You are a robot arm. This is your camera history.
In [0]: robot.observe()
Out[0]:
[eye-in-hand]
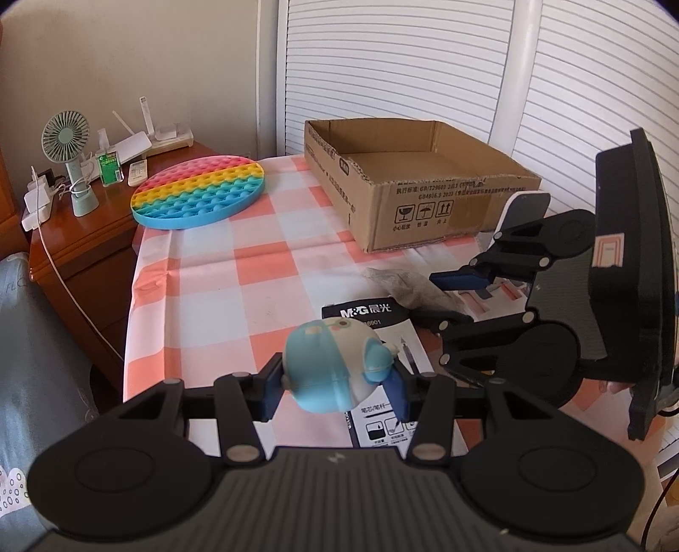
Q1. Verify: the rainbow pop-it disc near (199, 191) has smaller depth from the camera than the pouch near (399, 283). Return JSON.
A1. {"estimate": false}

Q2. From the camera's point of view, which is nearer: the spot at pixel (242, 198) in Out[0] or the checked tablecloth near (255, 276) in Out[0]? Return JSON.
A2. {"estimate": "checked tablecloth near (255, 276) in Out[0]"}

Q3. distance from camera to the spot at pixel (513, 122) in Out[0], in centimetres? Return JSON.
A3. {"estimate_cm": 44.6}

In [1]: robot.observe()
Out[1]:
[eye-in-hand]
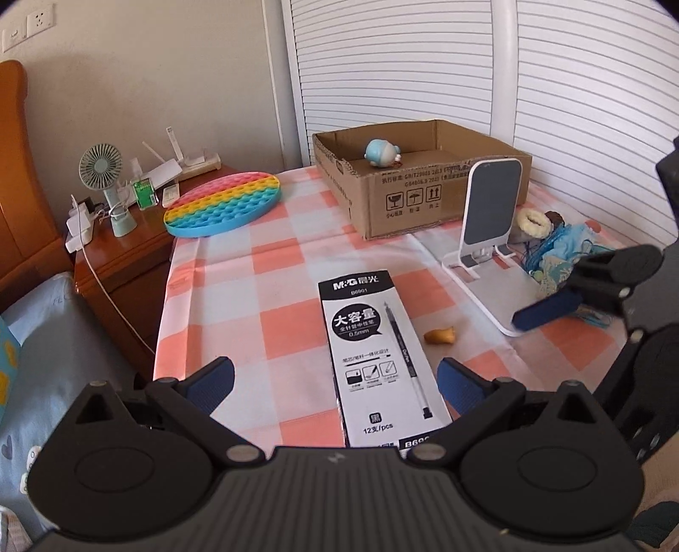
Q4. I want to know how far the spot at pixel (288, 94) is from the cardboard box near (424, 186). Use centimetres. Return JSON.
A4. {"estimate_cm": 89.0}

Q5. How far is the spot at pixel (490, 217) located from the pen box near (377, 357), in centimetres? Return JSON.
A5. {"estimate_cm": 16.2}

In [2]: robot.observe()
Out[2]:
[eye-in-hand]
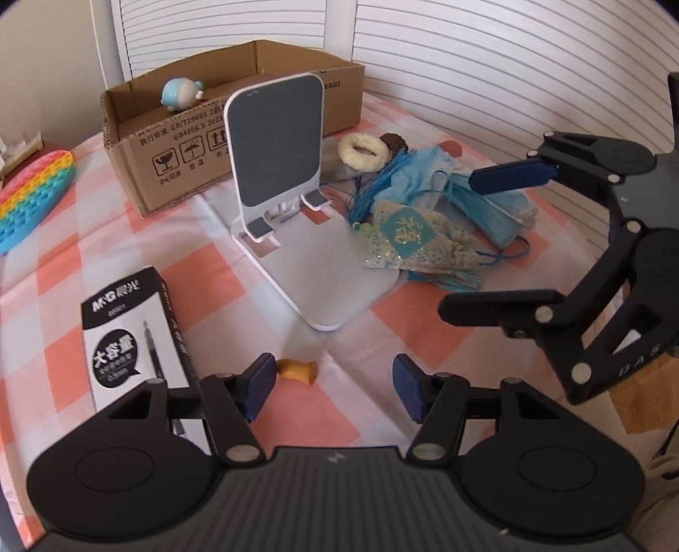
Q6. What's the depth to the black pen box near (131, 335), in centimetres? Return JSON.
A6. {"estimate_cm": 15.3}

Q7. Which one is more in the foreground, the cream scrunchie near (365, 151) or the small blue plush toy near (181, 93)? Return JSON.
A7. {"estimate": "cream scrunchie"}

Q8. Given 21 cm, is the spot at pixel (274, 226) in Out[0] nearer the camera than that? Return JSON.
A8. {"estimate": false}

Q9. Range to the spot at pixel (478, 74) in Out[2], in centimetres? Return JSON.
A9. {"estimate_cm": 34.2}

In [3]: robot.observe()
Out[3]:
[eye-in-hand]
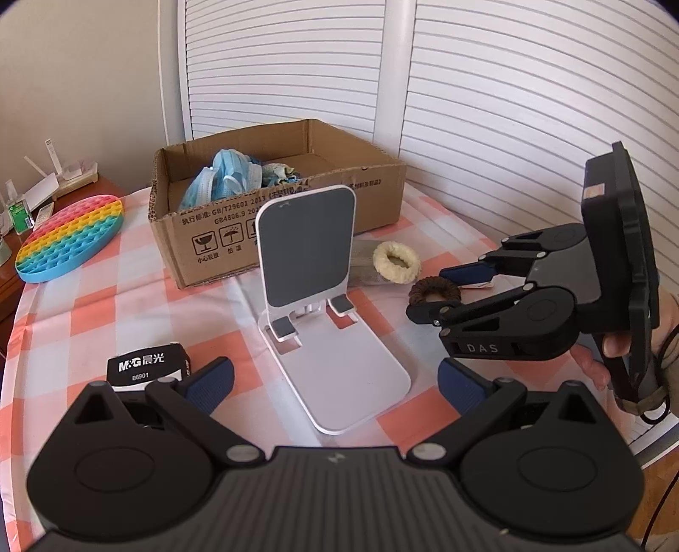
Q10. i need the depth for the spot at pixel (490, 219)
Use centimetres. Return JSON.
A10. {"estimate_cm": 44.7}

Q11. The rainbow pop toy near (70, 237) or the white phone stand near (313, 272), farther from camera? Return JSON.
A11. {"estimate": "rainbow pop toy"}

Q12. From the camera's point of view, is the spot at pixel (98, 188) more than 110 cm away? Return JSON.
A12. {"estimate": false}

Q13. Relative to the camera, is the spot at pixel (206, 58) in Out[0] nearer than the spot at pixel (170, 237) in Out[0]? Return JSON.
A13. {"estimate": false}

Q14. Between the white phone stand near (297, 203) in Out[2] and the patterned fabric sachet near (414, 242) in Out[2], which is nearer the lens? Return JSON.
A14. {"estimate": "patterned fabric sachet"}

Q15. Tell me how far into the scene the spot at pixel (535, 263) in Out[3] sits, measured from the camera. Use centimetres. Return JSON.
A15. {"estimate_cm": 18.3}

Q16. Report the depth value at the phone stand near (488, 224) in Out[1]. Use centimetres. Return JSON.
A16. {"estimate_cm": 26.0}

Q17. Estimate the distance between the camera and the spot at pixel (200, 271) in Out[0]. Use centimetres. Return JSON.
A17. {"estimate_cm": 28.0}

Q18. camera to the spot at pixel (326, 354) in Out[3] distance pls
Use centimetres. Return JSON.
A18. {"estimate_cm": 22.1}

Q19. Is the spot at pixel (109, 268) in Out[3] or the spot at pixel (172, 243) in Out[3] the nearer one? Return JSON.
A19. {"estimate": "spot at pixel (172, 243) in Out[3]"}

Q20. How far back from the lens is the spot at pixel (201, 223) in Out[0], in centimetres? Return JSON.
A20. {"estimate_cm": 33.6}

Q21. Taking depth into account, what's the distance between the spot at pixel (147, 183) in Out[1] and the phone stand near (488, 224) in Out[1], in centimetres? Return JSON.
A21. {"estimate_cm": 71.6}

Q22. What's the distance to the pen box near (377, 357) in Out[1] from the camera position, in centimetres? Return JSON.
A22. {"estimate_cm": 20.6}

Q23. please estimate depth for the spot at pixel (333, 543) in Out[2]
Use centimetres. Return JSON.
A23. {"estimate_cm": 3.6}

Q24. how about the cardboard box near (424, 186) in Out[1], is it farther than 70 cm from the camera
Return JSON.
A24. {"estimate": false}

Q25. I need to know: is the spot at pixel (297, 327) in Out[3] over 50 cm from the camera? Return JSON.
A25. {"estimate": false}

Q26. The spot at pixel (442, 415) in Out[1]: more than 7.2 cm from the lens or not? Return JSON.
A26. {"estimate": true}

